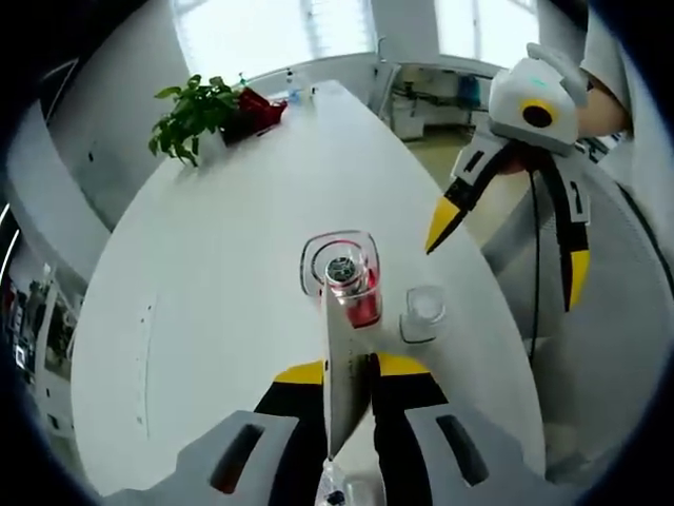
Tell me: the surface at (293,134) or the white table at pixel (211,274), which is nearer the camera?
the white table at pixel (211,274)

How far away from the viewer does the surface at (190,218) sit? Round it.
0.46 metres

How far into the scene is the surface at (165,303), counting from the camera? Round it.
0.32 metres

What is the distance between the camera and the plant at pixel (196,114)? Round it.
0.49 metres

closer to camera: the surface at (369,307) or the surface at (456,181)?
the surface at (369,307)

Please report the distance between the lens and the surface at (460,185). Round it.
0.16 metres

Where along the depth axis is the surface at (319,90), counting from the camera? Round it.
1.09 metres

